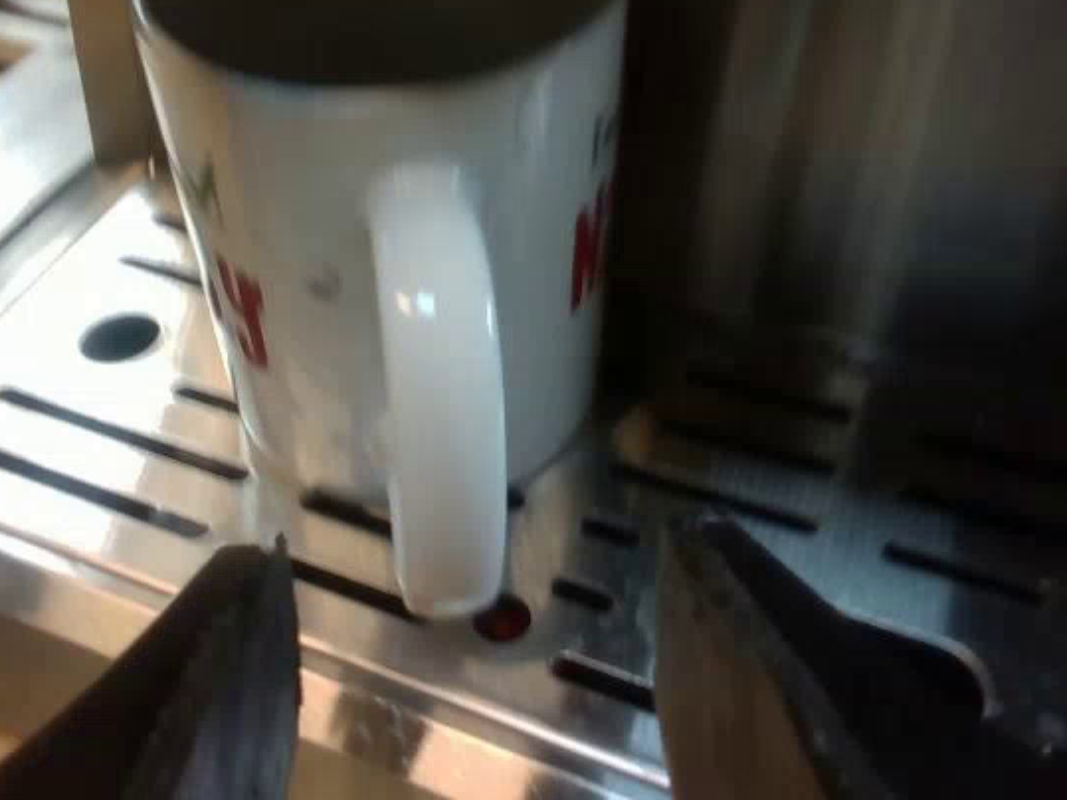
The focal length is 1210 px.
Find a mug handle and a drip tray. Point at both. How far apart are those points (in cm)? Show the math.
Mug handle: at (436, 294), depth: about 15.9 cm
Drip tray: at (58, 484), depth: about 24.4 cm
Offset in the image plane: about 8.4 cm
Depth offset = 24.4 - 15.9 = 8.5 cm
Total distance = sqrt(offset in the image plane^2 + depth offset^2) = sqrt(8.4^2 + 8.5^2) = 12.0 cm
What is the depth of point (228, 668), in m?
0.100
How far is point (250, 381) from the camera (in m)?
0.235
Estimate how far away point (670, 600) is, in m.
0.119
